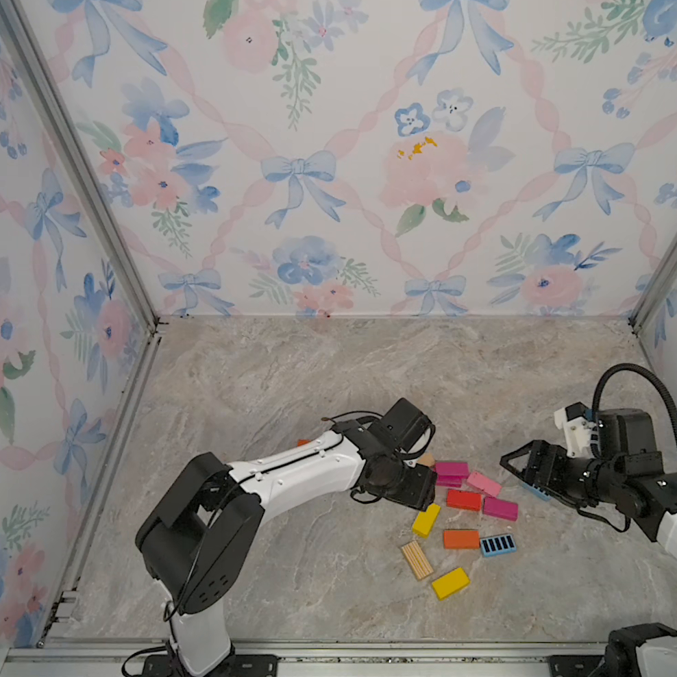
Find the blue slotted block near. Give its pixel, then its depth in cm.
(503, 544), 88.2 cm
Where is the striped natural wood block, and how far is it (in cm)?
(419, 563), 86.1 cm
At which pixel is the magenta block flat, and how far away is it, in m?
(493, 506), 0.935 m
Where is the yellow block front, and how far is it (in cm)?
(458, 580), 85.2 cm
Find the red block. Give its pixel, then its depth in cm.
(459, 499), 94.6 cm
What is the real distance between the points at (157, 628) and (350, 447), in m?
0.47
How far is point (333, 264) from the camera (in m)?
1.16
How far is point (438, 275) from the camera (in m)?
1.19
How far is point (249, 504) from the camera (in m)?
0.49
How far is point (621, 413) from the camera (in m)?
0.67
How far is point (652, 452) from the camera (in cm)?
64.0
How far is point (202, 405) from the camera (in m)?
1.08
